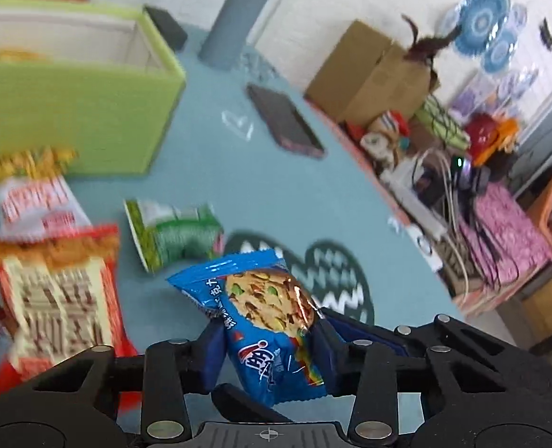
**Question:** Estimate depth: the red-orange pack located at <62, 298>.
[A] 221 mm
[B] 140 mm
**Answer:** [B]

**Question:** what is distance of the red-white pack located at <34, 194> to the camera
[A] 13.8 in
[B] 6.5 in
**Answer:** [B]

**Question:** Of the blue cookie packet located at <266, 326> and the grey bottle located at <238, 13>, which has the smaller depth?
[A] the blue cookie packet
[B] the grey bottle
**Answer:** [A]

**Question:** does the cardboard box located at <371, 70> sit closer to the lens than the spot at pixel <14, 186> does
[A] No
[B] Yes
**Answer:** [A]

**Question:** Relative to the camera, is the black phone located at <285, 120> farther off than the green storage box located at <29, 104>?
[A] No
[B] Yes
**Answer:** [B]

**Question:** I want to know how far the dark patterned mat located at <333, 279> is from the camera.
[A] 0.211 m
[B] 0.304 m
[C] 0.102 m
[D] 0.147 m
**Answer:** [B]

